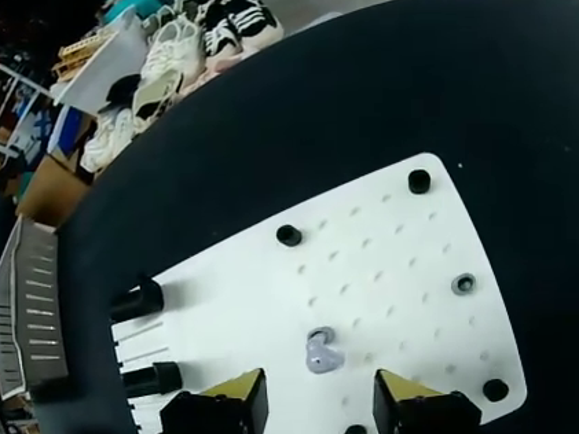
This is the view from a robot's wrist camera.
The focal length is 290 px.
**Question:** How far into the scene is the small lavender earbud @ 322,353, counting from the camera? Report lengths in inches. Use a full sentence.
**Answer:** The distance from the camera to the small lavender earbud @ 322,353 is 4.6 inches.

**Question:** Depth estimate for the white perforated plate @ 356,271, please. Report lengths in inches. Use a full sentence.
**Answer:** In this image, the depth of the white perforated plate @ 356,271 is roughly 6.0 inches.

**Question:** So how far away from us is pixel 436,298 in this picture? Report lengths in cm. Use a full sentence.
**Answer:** From the viewpoint of this photo, pixel 436,298 is 13.2 centimetres away.

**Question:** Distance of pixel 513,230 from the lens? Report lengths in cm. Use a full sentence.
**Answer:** The camera sees pixel 513,230 at a depth of 13.0 centimetres.

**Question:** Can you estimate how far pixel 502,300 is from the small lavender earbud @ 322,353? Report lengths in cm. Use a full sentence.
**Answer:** As the crow flies, the small lavender earbud @ 322,353 to pixel 502,300 is 9.9 centimetres.

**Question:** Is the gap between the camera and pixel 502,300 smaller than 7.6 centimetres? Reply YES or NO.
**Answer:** NO.

